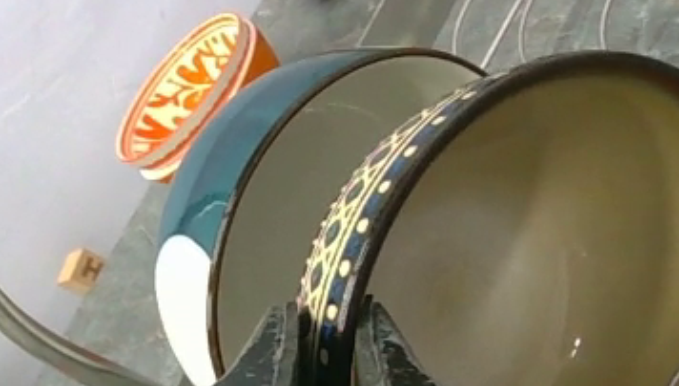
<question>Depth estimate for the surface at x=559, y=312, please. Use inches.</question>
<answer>6.9 in.</answer>
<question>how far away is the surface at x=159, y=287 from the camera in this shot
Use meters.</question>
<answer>0.197 m.</answer>
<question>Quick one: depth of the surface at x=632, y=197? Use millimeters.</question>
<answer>169 mm.</answer>
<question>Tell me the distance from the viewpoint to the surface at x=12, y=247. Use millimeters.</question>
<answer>702 mm.</answer>
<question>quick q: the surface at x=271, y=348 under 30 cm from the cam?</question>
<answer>Yes.</answer>
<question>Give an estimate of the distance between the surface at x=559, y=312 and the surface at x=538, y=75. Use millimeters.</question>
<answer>55 mm.</answer>
